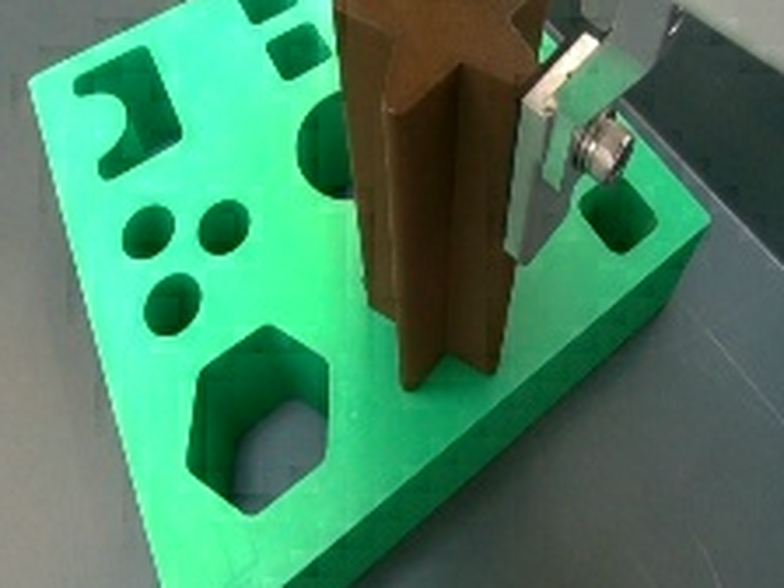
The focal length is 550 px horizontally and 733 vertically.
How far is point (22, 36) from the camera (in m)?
0.350
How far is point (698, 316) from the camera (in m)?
0.259
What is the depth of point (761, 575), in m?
0.209
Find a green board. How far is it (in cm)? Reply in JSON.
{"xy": [197, 152], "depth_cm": 24.0}
